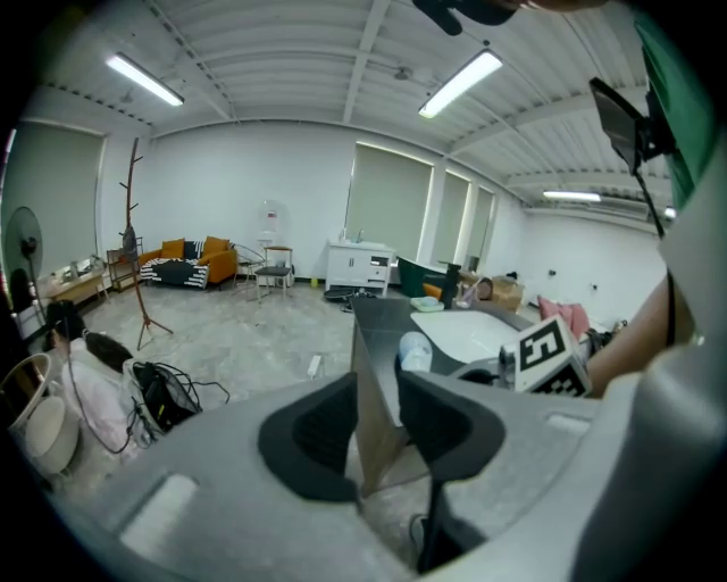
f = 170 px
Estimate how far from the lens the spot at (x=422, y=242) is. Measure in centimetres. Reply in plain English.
Along the camera's viewing axis, the spot at (x=422, y=242) is 319.7 centimetres out.
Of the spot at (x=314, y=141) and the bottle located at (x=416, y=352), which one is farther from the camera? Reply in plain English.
Between the spot at (x=314, y=141) and the bottle located at (x=416, y=352), the one that lies farther from the camera is the spot at (x=314, y=141).
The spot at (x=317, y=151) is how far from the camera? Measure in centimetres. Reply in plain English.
In this image, the depth of the spot at (x=317, y=151) is roughly 218.9 centimetres.
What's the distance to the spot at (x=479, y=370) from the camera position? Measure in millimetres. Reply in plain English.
The camera sees the spot at (x=479, y=370) at a depth of 202 millimetres.
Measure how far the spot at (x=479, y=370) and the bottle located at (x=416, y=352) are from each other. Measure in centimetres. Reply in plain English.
The straight-line distance between the spot at (x=479, y=370) and the bottle located at (x=416, y=352) is 11.8 centimetres.
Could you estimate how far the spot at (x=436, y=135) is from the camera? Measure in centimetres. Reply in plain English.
The spot at (x=436, y=135) lies at roughly 220.7 centimetres from the camera.
